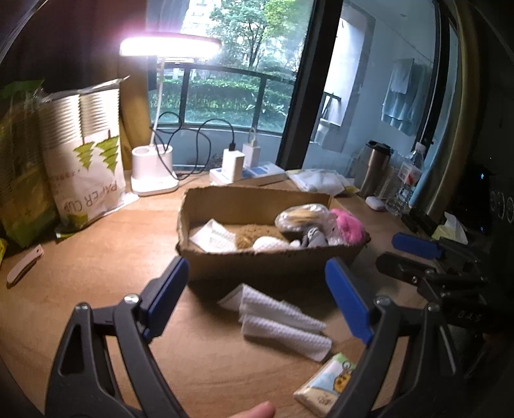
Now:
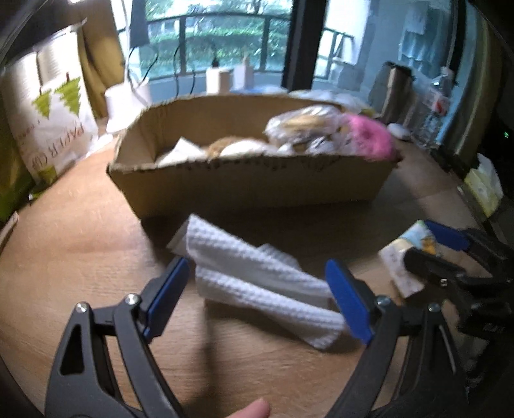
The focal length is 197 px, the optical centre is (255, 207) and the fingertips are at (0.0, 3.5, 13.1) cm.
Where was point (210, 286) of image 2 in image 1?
[253, 326]
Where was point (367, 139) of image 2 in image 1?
[346, 231]
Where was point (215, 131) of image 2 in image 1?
[236, 213]
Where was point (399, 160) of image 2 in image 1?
[368, 241]
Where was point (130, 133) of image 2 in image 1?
[181, 216]
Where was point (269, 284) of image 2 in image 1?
[287, 322]
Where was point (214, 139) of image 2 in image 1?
[235, 220]
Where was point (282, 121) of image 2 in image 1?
[289, 214]
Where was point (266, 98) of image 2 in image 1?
[277, 191]
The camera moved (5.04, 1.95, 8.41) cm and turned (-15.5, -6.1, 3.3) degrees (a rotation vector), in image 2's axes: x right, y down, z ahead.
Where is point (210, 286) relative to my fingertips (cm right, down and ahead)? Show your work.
Same point in image 1: (253, 326)
Lens distortion: noticeable, but triangulation still works here
Corrected for the turn = (253, 326) rotated by (15.5, 6.1, -3.3) degrees = (278, 262)
Disparity in x = 278 − 210 = 68 px
Pixels from centre = 278 − 255 = 23 px
Depth = (focal length × move right − pixels from centre × move ahead) / disparity = (197 × 5.04 − 23 × 8.41) / 68 = (992.88 − 193.43) / 68 = 799.45 / 68 = 11.8 cm
Right of the camera ≈ -2.9 cm
Down from the camera ≈ 5.1 cm
Offset = (right, down, depth) − fingertips = (-2.9, 5.1, 11.8) − (0.0, 3.5, 13.1) = (-2.9, 1.6, -1.3) cm
Would closing now pinch that exact spot? maybe
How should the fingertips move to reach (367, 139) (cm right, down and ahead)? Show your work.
Same point in image 1: (346, 231)
Lens distortion: too large to triangulate
Estimated depth ≈ 14.1 cm
Right of the camera ≈ 9.5 cm
Down from the camera ≈ -5.8 cm
Offset = (right, down, depth) − fingertips = (9.5, -5.8, 14.1) − (0.0, 3.5, 13.1) = (9.5, -9.3, 1.0) cm
Would closing now pinch that exact spot? no
